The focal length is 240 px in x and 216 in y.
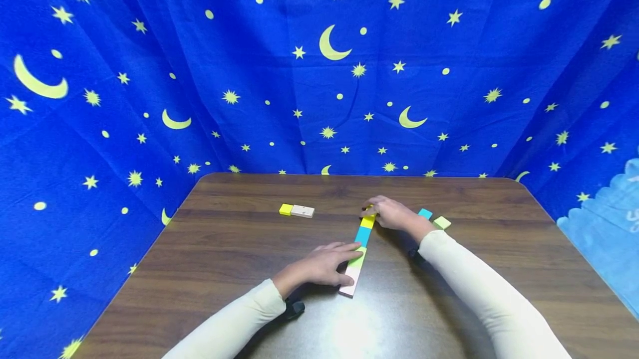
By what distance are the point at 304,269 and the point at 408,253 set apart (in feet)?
0.820

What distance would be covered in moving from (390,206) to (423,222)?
8.0 cm

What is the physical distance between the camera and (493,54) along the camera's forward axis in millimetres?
491

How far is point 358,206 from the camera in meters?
0.655

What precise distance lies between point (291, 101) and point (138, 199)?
436 millimetres

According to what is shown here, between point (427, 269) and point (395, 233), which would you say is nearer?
point (427, 269)

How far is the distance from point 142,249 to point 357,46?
0.710m

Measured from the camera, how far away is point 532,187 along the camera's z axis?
2.184ft

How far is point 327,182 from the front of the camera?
0.741 m

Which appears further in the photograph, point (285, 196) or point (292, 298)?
point (285, 196)

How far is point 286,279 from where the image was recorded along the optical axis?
1.318ft

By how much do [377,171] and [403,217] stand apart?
27.1cm

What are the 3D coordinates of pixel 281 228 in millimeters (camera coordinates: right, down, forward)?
(-103, 140, 610)

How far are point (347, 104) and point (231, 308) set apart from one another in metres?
0.533

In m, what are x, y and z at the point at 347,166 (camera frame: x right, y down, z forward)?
(0.083, -0.046, 0.747)

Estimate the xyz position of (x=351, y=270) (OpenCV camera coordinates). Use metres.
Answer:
(0.065, 0.215, 0.503)

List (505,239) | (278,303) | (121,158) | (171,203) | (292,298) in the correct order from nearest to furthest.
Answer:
1. (278,303)
2. (292,298)
3. (121,158)
4. (505,239)
5. (171,203)

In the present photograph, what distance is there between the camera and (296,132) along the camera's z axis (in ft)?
2.139

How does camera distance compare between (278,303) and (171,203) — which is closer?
(278,303)

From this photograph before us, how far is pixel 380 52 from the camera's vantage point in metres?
0.514

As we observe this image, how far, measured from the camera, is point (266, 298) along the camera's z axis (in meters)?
0.374

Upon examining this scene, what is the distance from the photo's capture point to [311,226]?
0.614m

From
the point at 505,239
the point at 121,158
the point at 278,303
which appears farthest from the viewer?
the point at 505,239
